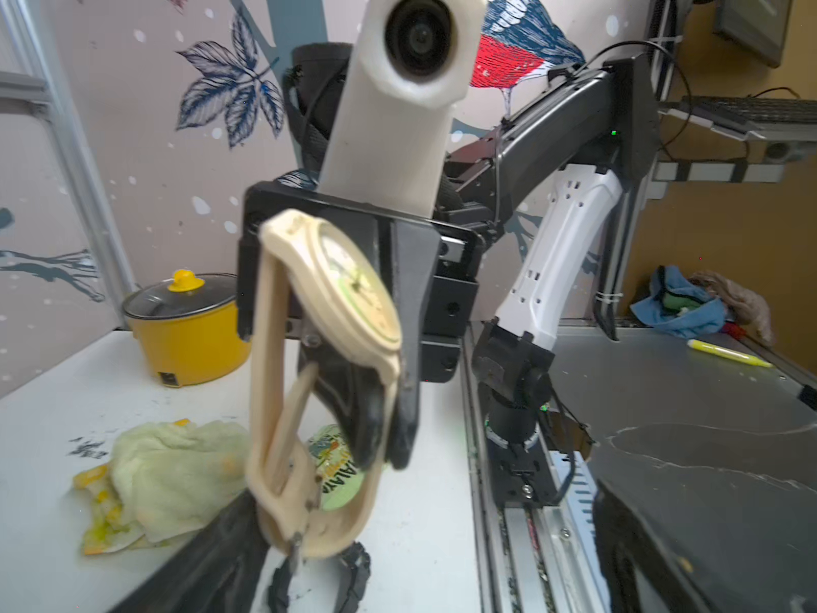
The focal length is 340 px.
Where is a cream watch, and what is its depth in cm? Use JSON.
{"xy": [314, 262], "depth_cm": 6.0}
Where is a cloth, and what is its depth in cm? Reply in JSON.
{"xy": [692, 322], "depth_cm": 66.9}
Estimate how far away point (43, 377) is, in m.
0.57
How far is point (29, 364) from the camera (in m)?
0.59
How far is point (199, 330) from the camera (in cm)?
52.0
